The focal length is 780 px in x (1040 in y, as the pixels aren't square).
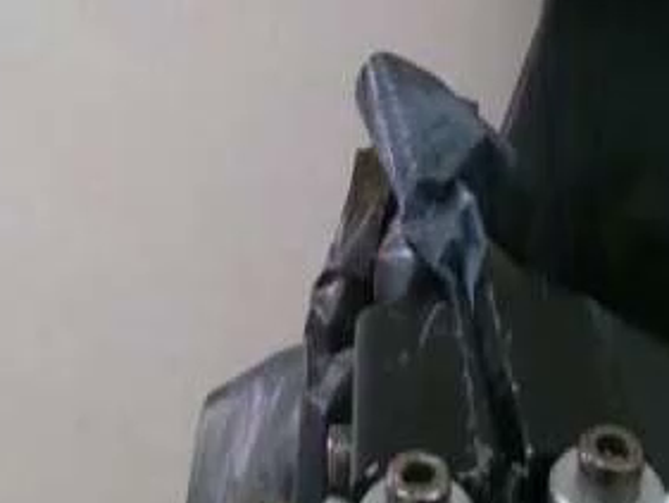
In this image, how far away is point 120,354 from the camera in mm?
375

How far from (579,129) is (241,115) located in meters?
0.148

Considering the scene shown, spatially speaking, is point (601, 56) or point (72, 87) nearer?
point (601, 56)

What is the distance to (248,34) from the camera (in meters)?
0.312

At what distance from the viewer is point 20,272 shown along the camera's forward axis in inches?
16.16

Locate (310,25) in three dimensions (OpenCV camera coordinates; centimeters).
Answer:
(-0.8, -6.4, 29.6)

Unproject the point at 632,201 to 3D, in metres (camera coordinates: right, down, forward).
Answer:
(0.082, -0.010, 0.209)

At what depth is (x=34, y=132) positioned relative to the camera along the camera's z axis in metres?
0.391

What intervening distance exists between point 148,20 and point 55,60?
6.3 centimetres

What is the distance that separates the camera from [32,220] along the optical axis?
1.314 ft

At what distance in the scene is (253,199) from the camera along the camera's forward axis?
320mm

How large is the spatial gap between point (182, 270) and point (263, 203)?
5.2 centimetres

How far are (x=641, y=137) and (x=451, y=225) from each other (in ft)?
0.361

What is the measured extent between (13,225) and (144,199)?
97mm

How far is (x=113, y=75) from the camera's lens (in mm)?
357

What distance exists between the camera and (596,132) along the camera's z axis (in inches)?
8.46

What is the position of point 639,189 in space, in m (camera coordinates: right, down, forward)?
(0.084, -0.013, 0.208)

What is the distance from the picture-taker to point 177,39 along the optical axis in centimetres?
33.4

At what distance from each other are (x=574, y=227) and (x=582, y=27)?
0.139ft

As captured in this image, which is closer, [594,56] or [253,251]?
[594,56]

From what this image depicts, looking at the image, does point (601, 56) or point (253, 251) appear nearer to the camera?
point (601, 56)
